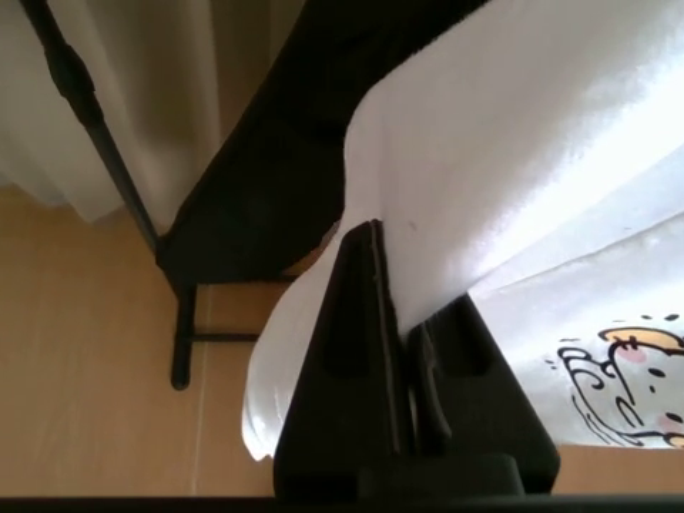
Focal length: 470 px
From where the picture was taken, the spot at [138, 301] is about 119.8 cm away.
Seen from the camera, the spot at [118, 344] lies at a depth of 113.6 cm.
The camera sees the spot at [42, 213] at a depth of 125.8 cm.
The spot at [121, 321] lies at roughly 116.4 cm from the camera.
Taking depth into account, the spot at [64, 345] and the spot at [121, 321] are 13.3 cm apart.
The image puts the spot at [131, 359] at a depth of 112.2 cm.
